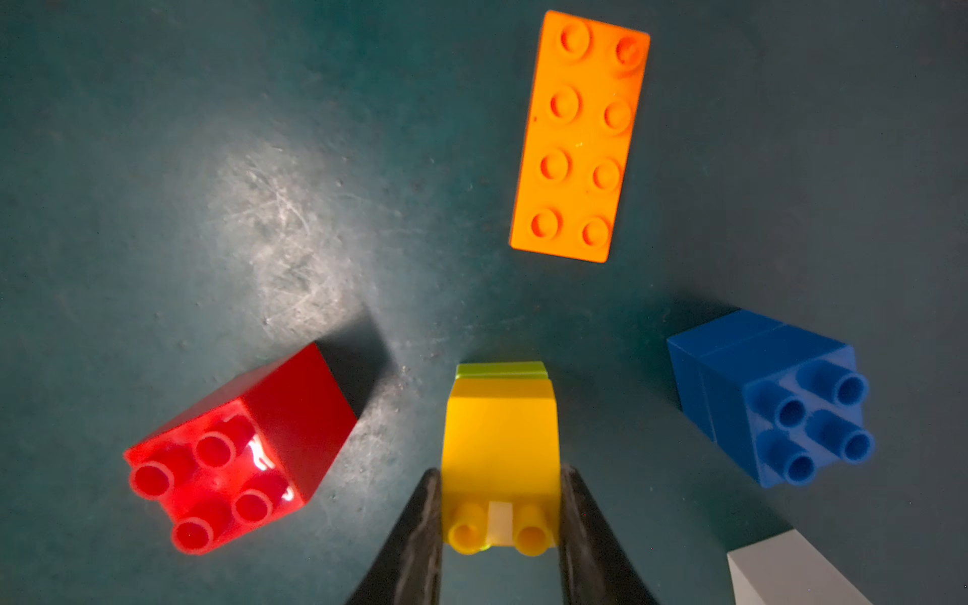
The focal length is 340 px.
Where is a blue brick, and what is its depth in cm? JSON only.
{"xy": [771, 385], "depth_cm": 8.9}
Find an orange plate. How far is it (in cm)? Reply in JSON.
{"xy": [590, 68], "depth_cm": 9.7}
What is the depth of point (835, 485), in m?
0.15
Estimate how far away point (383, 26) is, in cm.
10.4
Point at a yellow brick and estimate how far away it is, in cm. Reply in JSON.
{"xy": [502, 463], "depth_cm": 9.3}
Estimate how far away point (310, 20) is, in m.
0.10
